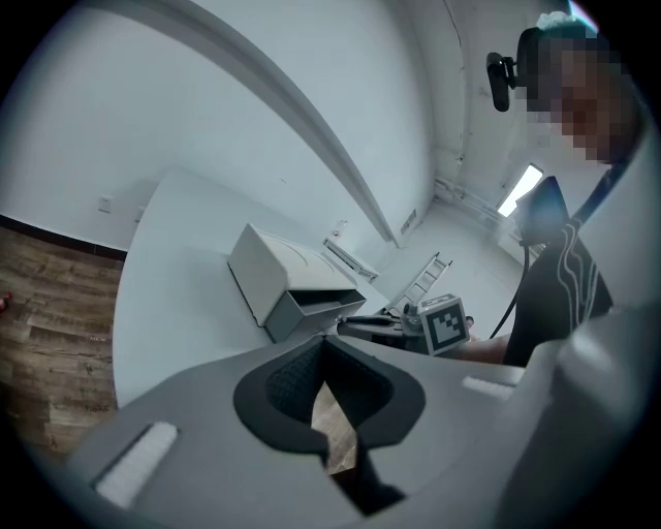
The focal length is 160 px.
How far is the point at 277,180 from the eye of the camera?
1024 mm

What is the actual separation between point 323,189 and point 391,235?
1.834m

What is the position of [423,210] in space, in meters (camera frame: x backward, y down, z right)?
(-3.096, -1.184, 2.095)

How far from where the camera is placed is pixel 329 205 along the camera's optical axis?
1525 millimetres

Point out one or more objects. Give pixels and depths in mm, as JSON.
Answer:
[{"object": "box", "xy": [285, 274], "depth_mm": 158}]

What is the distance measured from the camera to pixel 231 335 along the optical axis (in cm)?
13.7

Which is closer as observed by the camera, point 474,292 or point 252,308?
point 252,308

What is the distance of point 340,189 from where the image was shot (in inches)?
58.17

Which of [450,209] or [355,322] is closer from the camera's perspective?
[355,322]

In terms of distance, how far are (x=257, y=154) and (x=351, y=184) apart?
0.995 m

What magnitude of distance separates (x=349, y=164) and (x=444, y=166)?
2.170 meters

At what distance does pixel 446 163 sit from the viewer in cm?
202.0

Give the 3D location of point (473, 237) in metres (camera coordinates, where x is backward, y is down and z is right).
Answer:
(-2.696, -0.569, 3.142)

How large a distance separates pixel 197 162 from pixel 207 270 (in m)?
0.909

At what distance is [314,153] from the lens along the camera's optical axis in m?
1.069

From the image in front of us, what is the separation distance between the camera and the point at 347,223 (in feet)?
6.225

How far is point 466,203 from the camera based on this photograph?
2.372 m

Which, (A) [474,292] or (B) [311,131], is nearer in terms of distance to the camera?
(B) [311,131]
